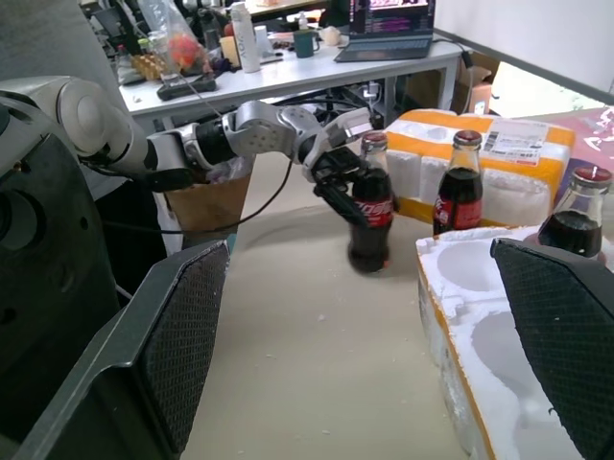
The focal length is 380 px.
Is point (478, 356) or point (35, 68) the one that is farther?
point (35, 68)

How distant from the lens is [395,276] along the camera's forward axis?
49.0 cm

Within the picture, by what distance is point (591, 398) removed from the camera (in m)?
0.067

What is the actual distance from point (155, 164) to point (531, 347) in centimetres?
47.9

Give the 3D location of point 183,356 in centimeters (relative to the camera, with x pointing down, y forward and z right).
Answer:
(2.3, 6.9, -2.2)

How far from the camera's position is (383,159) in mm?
453

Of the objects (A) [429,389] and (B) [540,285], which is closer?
(B) [540,285]

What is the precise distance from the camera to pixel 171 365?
0.213 feet

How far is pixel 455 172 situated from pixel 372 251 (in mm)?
140

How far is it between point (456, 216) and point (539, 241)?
0.348 feet

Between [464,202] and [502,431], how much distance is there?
0.252 m

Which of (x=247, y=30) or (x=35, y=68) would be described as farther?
(x=247, y=30)

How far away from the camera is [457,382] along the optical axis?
286 mm

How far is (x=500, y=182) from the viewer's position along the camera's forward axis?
0.463m

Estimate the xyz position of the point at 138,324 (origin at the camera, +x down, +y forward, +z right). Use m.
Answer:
(0.015, 0.062, -0.027)

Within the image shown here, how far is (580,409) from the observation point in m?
0.068

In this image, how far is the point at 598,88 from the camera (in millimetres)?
1040

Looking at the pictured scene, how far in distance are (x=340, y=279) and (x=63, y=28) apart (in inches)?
20.04

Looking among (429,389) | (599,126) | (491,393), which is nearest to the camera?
(491,393)

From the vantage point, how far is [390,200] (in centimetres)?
46.0

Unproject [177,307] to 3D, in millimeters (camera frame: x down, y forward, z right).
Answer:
(14, 68, -23)

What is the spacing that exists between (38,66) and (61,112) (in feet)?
0.796

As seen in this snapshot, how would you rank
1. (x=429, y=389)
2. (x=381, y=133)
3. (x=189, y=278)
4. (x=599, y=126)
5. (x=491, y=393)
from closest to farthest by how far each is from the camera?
(x=189, y=278)
(x=491, y=393)
(x=429, y=389)
(x=381, y=133)
(x=599, y=126)
